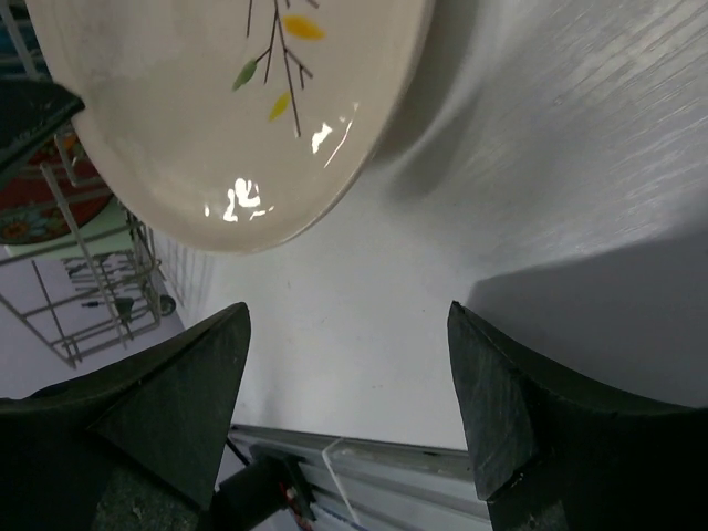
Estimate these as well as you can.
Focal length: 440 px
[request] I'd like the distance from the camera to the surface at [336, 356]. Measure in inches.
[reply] Estimated at 10.4 in.
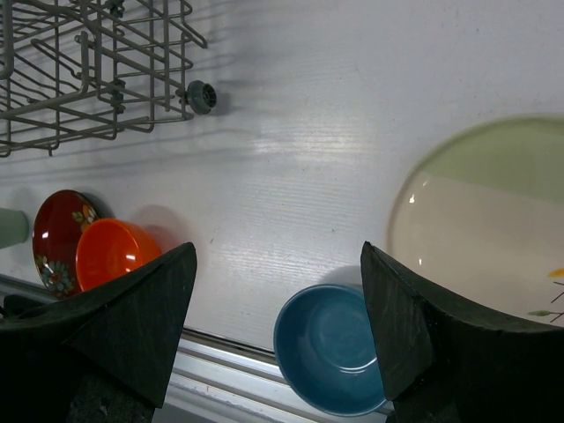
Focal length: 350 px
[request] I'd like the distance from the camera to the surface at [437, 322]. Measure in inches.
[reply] Estimated at 2.8 in.
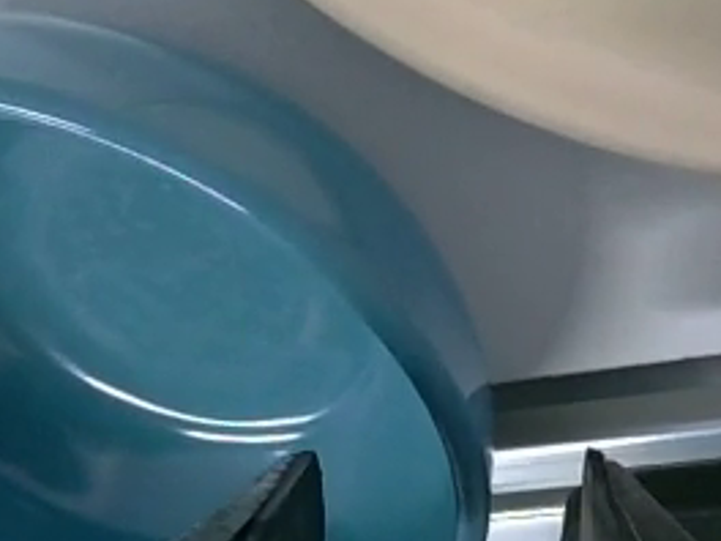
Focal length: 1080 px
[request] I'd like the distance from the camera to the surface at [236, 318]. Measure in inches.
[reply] Estimated at 7.1 in.
